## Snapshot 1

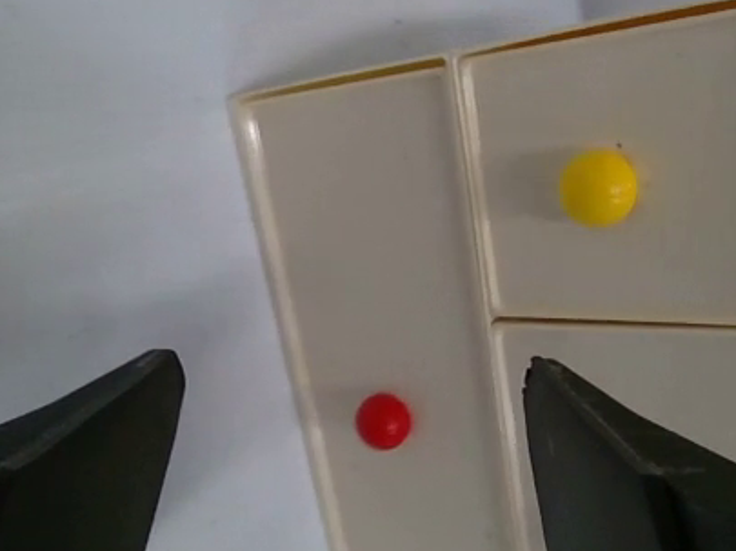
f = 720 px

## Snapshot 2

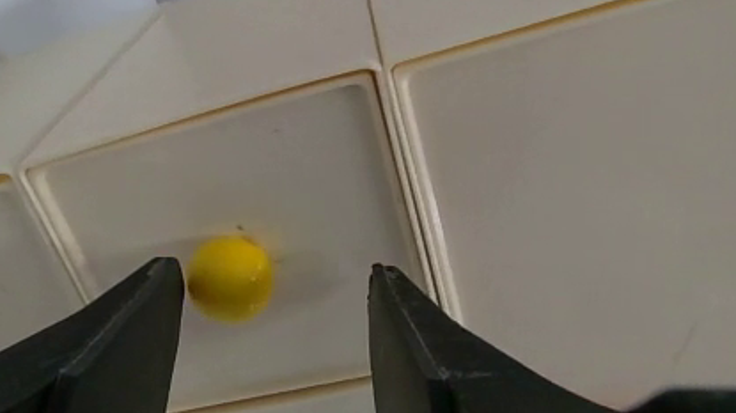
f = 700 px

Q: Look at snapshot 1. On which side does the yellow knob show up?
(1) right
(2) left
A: (1) right
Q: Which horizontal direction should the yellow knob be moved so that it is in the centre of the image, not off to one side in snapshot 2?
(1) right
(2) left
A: (1) right
